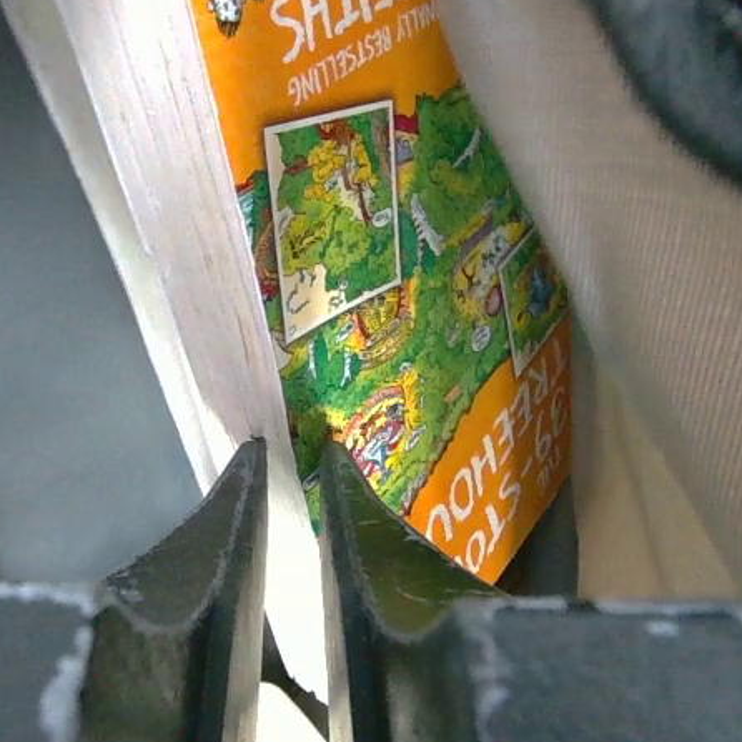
Prompt: What distance lies between the orange-covered book at pixel x=370, y=300 and the tips of the gripper?
Response: About 39 mm

